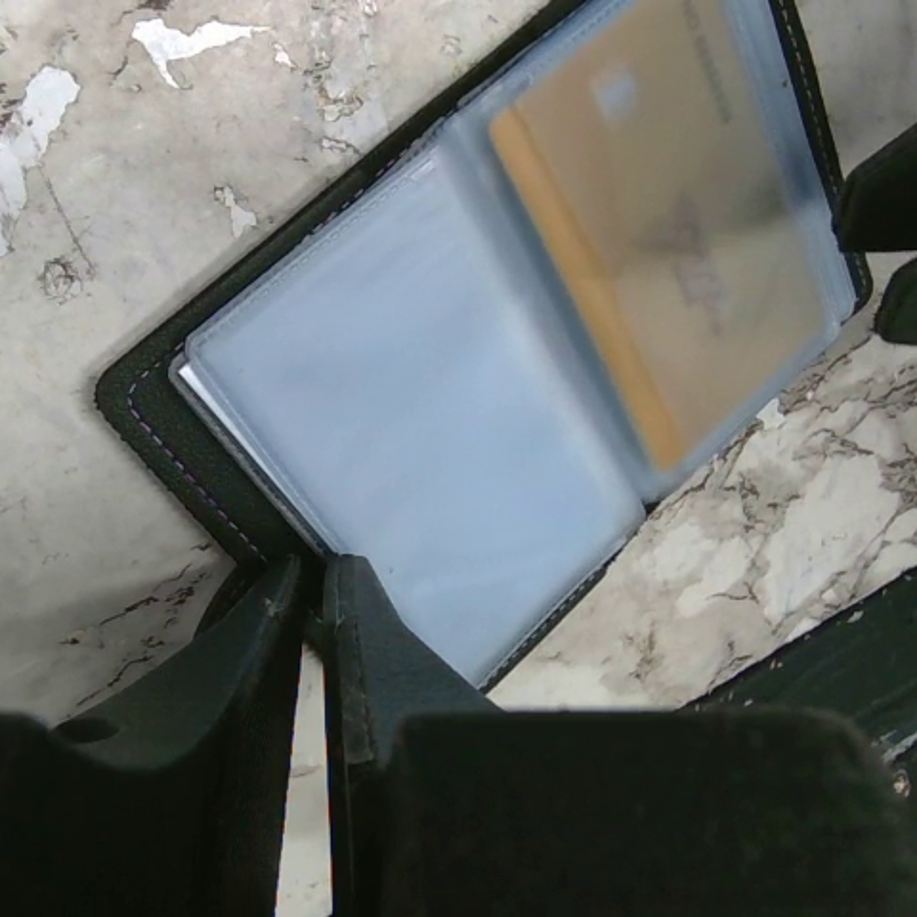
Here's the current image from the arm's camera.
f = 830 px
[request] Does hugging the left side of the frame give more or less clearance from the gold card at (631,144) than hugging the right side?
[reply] more
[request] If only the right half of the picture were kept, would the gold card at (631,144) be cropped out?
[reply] no
